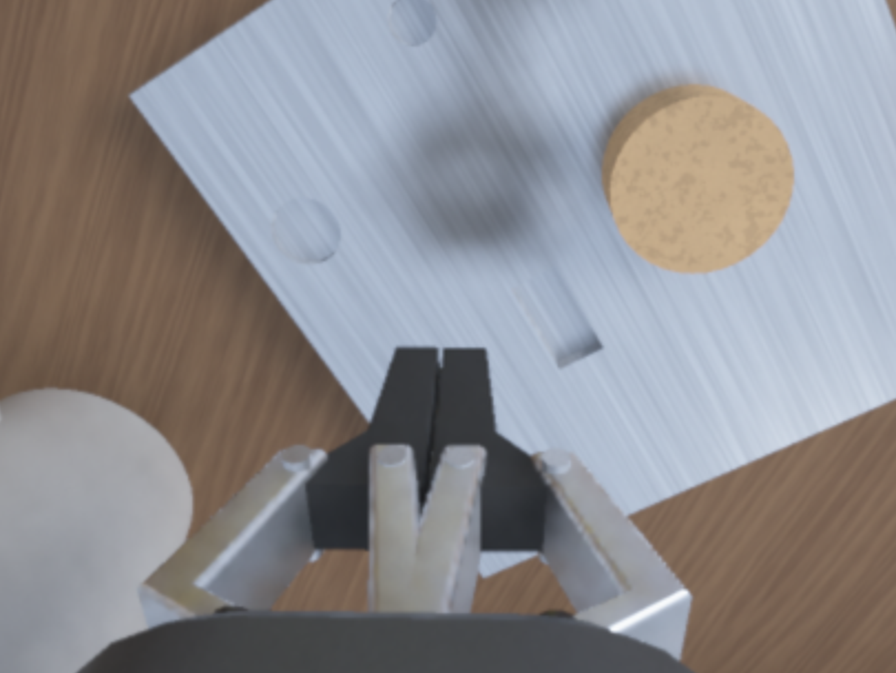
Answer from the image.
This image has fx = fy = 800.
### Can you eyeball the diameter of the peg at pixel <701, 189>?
40 millimeters

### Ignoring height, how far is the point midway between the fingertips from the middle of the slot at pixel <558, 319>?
28 millimeters

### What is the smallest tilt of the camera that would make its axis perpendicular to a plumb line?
64°

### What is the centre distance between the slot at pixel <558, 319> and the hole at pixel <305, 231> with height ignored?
68 millimeters

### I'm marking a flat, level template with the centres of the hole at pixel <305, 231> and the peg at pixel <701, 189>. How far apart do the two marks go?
95 millimeters

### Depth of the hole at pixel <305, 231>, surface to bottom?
3 millimeters

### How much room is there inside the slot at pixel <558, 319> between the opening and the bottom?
5 millimeters

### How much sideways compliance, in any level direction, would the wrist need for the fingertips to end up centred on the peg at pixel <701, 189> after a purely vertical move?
64 millimeters

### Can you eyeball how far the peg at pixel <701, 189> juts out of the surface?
17 millimeters

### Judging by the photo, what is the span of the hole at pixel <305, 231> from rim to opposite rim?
18 millimeters

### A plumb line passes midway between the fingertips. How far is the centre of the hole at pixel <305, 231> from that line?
40 millimeters

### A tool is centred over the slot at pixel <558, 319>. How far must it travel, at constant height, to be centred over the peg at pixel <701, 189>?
49 millimeters

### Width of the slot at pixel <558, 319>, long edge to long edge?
13 millimeters

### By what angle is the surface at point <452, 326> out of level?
0°

